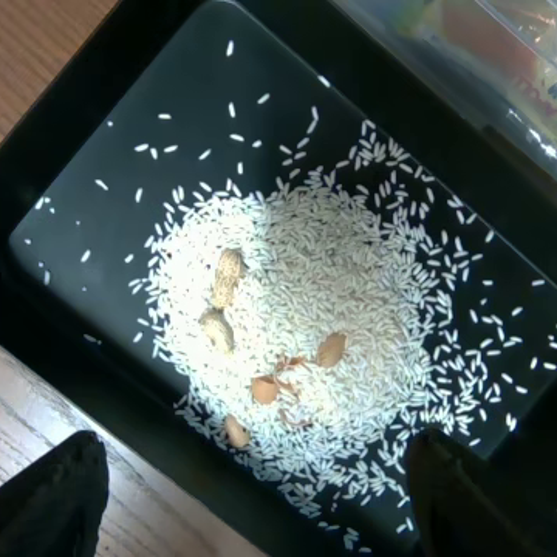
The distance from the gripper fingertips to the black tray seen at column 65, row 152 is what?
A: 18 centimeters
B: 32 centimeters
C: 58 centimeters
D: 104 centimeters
A: 18 centimeters

